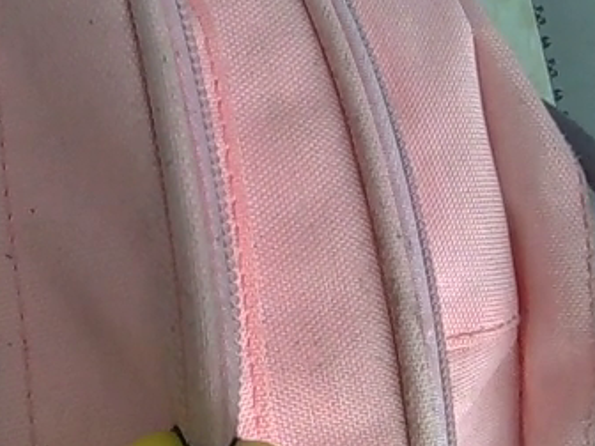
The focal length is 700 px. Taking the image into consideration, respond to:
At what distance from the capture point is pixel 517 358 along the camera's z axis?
154mm

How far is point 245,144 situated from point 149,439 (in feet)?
0.16

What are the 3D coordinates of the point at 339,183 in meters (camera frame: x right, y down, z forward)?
(0.007, -0.007, 0.122)

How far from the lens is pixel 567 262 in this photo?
0.15 m

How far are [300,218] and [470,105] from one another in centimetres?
4.9

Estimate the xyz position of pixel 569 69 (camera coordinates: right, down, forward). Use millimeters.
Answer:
(292, -166, 797)

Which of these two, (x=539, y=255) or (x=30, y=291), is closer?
(x=30, y=291)

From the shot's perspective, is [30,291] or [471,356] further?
[471,356]

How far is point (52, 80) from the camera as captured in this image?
106 mm

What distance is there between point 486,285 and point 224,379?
7.2 cm

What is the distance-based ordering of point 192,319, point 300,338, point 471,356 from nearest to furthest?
point 192,319
point 300,338
point 471,356

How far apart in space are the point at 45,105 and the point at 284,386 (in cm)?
5.9

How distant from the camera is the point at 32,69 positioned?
10.8 centimetres

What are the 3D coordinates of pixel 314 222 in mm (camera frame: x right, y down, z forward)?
(3, 0, 119)

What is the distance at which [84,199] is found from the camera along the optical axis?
10.5 cm

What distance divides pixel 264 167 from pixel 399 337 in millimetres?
37

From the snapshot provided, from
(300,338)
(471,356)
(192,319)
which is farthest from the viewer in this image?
(471,356)

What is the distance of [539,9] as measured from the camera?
2.665 feet

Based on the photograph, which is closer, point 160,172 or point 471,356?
point 160,172

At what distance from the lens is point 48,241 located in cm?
10.8

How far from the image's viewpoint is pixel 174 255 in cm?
9.5

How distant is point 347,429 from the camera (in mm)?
118

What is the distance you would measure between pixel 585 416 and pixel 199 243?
0.10 meters
